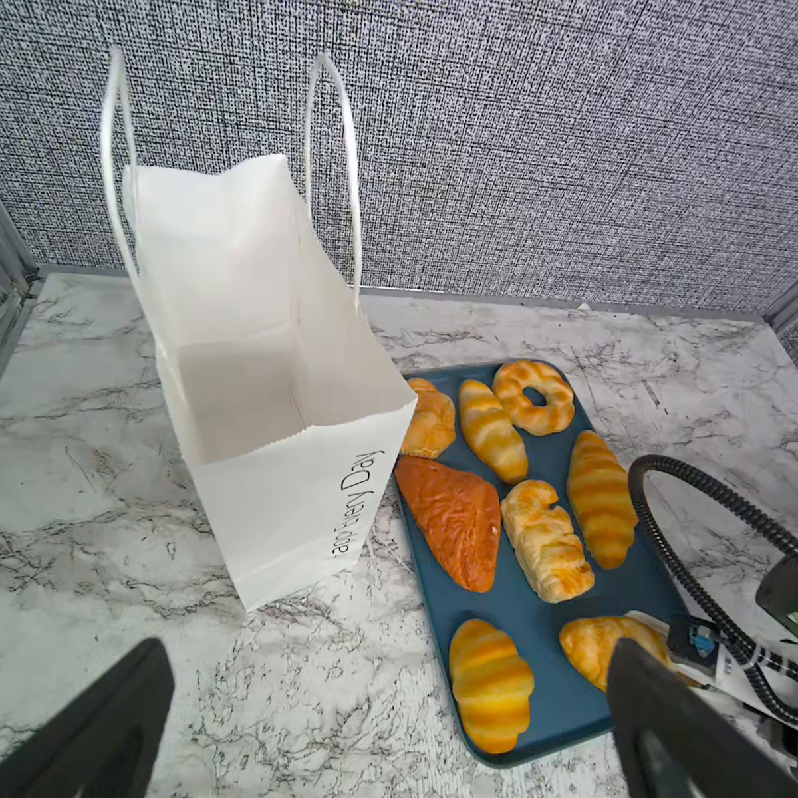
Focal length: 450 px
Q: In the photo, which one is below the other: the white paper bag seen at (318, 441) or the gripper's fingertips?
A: the gripper's fingertips
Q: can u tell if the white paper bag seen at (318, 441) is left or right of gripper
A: left
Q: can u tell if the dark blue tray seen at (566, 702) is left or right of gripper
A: right
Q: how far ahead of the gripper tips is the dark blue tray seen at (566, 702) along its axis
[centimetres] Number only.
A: 18.7
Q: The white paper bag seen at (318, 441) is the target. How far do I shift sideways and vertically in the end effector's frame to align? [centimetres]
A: 2.9 to the left, then 2.2 down
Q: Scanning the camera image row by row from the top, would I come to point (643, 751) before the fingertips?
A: no
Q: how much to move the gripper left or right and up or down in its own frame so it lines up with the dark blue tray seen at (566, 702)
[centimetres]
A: 16.9 to the right, then 31.8 down
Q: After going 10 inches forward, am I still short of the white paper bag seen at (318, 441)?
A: no
